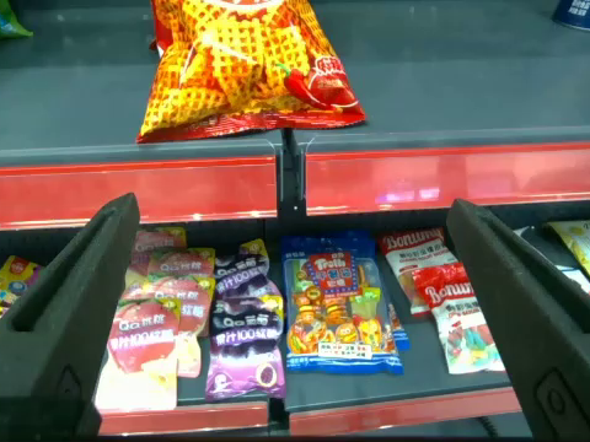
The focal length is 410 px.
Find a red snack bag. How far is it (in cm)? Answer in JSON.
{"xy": [251, 75], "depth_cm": 23.5}
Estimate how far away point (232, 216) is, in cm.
26.1
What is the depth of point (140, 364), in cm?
55.7
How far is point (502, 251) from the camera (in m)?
0.104
